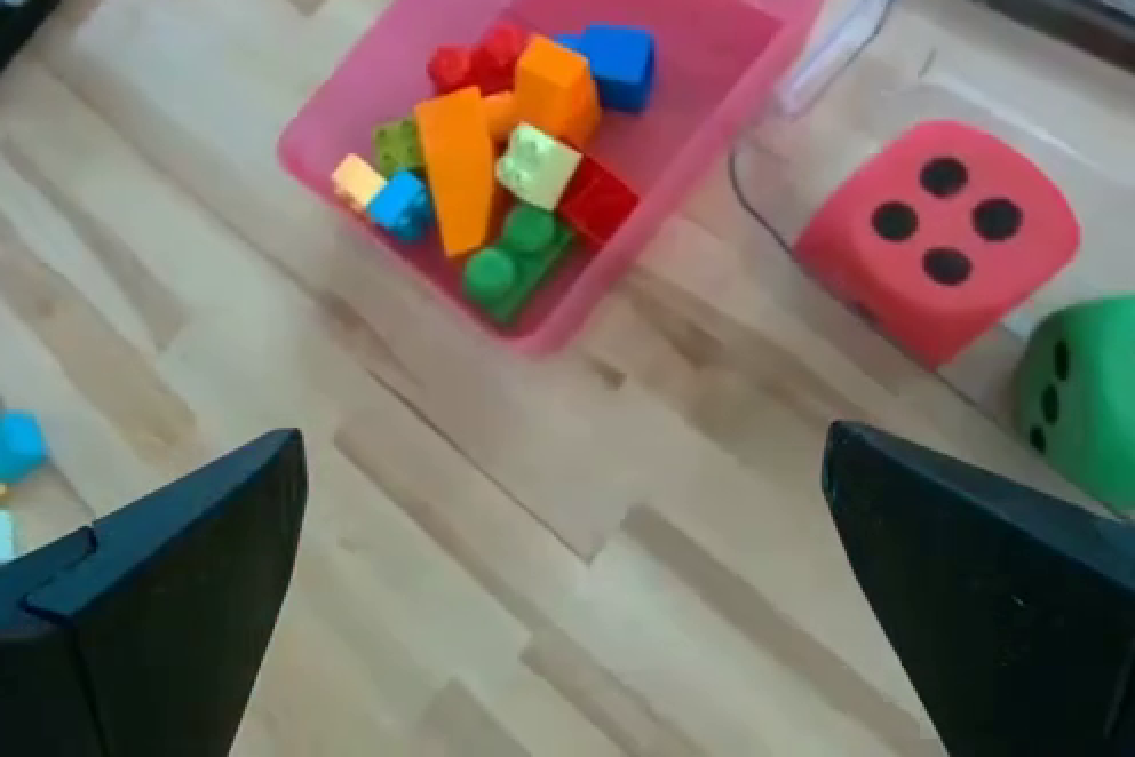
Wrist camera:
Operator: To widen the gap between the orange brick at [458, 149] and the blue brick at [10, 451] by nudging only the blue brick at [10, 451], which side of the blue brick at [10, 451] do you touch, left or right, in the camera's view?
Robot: Right
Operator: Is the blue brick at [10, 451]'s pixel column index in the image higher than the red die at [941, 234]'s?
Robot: No
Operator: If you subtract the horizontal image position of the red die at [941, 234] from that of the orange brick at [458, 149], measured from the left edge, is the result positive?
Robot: No
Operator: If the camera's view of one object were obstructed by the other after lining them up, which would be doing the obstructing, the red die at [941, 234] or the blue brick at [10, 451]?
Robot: The red die
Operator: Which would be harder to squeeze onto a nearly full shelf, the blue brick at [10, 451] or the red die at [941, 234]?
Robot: The red die
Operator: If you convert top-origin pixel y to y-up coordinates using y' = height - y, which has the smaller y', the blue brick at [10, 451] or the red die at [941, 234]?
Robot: The blue brick
